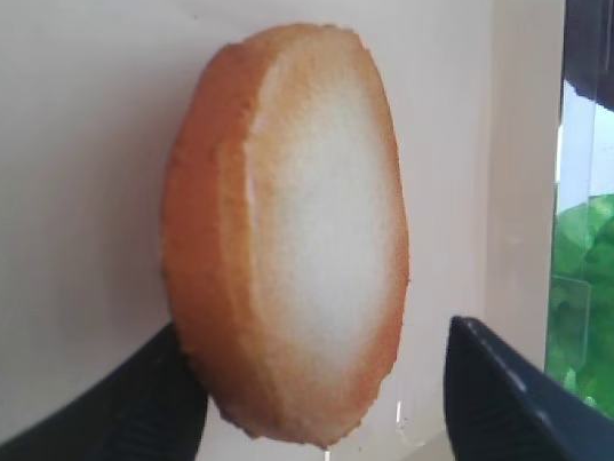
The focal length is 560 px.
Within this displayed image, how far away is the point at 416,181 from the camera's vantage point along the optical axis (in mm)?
194

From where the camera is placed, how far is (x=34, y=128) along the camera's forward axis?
0.379 ft

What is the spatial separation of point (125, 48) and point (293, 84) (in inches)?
1.91

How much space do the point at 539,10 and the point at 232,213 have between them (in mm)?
163

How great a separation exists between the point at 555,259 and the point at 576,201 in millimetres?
27

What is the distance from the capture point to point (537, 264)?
22.2 centimetres

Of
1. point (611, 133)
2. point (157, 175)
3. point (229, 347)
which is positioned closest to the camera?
point (229, 347)

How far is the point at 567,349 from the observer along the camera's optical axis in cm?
24.5

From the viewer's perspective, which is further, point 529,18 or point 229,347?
point 529,18

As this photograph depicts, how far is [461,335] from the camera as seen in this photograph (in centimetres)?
10.7

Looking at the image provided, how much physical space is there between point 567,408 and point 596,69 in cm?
17.5

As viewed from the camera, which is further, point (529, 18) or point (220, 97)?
point (529, 18)

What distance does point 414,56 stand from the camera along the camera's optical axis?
18.1 cm

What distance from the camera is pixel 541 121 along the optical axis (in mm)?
207

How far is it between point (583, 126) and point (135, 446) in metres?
0.201

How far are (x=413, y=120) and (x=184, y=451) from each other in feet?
0.414

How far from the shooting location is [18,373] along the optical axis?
0.401ft

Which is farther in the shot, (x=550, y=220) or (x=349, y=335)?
(x=550, y=220)

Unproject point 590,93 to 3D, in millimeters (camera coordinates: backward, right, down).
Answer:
(-216, 111, -54)

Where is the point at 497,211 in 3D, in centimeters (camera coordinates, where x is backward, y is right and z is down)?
(-22.4, 7.7, -0.8)

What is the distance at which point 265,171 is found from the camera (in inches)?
3.61

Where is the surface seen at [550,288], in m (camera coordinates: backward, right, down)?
(-0.224, 0.098, 0.023)

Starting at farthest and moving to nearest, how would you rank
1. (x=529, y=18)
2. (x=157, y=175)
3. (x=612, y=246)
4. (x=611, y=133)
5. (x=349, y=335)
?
(x=611, y=133)
(x=612, y=246)
(x=529, y=18)
(x=157, y=175)
(x=349, y=335)
